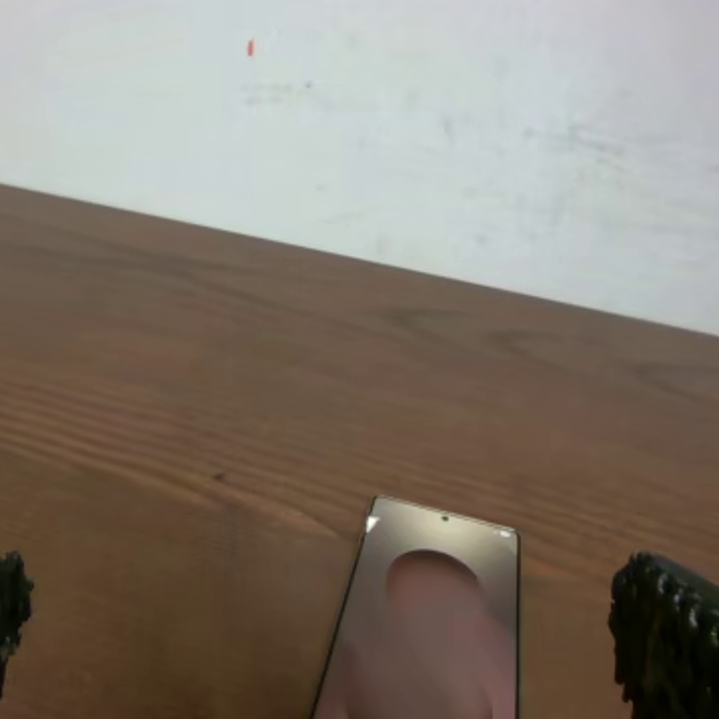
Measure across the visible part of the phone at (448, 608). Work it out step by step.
Actual size ≈ 8.3 cm
Edge pixels: (343, 607), (517, 610)
Size in pixels = √((517 - 343)² + (610 - 607)²) = 174 px
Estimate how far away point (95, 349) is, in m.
0.437
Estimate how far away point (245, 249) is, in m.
0.614
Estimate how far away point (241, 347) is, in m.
0.466
